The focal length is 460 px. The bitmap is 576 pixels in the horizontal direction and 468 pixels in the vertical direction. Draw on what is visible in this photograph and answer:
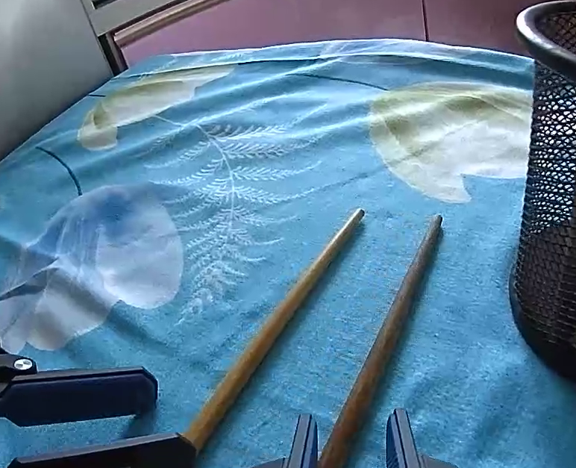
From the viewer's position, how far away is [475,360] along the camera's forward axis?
136 mm

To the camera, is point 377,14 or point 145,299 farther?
point 377,14

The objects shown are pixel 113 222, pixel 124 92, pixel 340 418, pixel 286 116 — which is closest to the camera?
pixel 340 418

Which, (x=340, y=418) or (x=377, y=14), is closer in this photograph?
(x=340, y=418)

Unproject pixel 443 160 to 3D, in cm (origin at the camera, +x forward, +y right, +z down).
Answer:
(22.3, 7.8, -4.0)

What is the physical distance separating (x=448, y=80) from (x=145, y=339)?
0.809 feet

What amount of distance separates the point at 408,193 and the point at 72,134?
1.140 ft

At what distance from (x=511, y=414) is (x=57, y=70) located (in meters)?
0.597

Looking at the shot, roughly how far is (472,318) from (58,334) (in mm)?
186

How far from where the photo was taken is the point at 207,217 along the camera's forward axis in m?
0.235

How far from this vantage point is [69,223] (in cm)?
27.8

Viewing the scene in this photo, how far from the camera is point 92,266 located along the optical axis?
232 millimetres

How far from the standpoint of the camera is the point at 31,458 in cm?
9.7

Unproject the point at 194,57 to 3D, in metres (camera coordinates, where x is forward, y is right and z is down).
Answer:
(0.481, -0.108, -0.200)

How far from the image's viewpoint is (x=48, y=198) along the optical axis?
1.048 feet

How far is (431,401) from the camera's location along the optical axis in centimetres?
12.9

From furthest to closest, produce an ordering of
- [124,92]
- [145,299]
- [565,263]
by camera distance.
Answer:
1. [124,92]
2. [145,299]
3. [565,263]

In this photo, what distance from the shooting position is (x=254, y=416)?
0.143 meters

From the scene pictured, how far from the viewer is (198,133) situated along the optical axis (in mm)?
315

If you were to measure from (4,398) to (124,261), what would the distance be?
0.363ft

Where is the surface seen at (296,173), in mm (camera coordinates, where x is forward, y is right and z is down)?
(244, 4, -32)

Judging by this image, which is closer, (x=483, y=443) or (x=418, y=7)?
(x=483, y=443)

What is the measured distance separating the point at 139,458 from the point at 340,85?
0.275m
